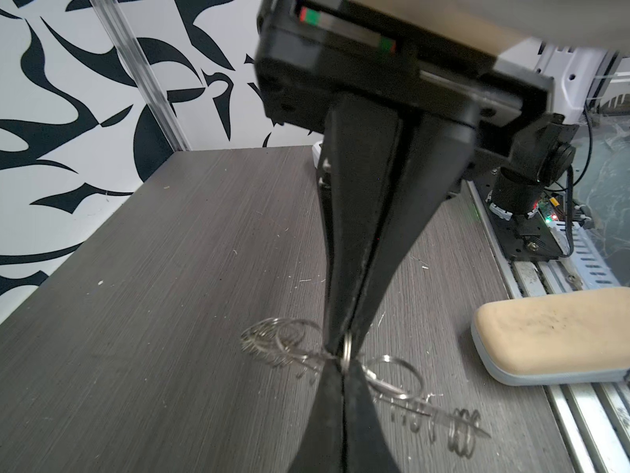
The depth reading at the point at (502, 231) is 364 millimetres.
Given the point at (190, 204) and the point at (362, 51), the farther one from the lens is the point at (190, 204).
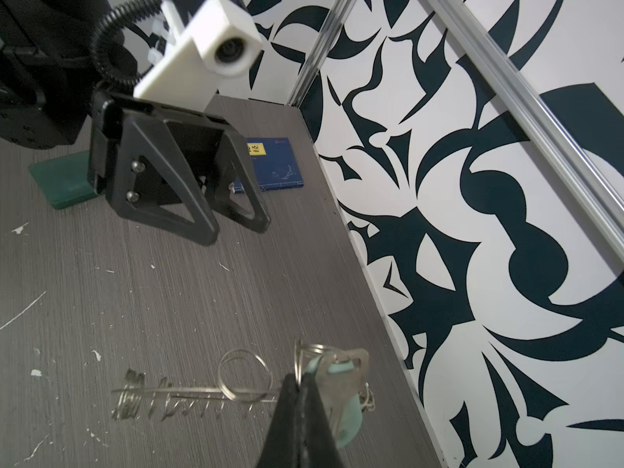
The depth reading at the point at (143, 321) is 384 millimetres.
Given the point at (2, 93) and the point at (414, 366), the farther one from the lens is the point at (414, 366).
